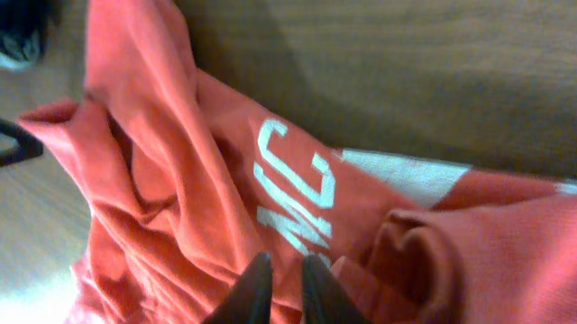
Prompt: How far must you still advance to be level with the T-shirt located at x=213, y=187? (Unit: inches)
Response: About 1.6 inches, forward only.

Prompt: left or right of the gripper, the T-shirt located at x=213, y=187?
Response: Left, I think.

